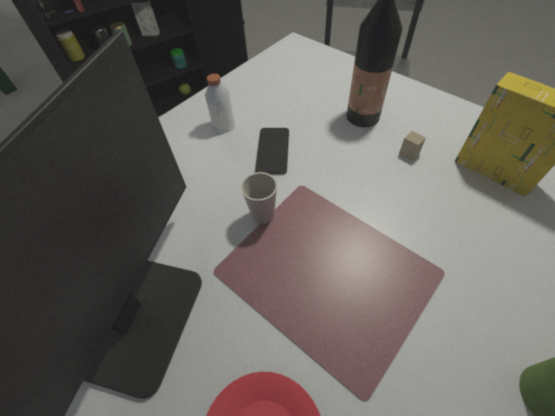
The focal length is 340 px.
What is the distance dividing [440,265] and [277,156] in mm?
425

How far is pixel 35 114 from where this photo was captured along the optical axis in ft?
1.095

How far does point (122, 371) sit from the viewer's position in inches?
21.46

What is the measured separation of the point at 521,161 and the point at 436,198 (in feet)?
0.564

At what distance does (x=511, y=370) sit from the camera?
53.1 centimetres

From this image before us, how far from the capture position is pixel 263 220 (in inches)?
27.43

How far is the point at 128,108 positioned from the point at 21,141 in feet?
0.534

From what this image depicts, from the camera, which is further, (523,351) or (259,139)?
(259,139)

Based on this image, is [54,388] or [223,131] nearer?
[54,388]

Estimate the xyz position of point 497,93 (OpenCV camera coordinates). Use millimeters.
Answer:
(412, -216, 634)

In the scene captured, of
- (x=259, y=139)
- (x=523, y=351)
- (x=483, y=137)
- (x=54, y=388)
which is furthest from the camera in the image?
(x=259, y=139)

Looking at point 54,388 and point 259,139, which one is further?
point 259,139

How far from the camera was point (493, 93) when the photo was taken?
63.9 cm

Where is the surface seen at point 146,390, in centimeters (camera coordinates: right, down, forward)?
(-20.5, 28.5, 52.7)

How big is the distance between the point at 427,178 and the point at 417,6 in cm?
108.2

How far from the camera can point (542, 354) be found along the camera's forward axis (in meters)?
0.542

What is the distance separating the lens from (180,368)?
55.3 cm

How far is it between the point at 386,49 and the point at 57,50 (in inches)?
51.52

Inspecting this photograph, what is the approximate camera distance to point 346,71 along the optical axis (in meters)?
1.022

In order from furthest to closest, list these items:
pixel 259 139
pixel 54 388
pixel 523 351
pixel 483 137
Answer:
pixel 259 139 → pixel 483 137 → pixel 523 351 → pixel 54 388

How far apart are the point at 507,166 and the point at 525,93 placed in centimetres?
15.9

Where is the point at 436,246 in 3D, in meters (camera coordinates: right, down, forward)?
(0.313, 0.076, 0.663)

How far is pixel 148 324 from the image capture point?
58.7cm
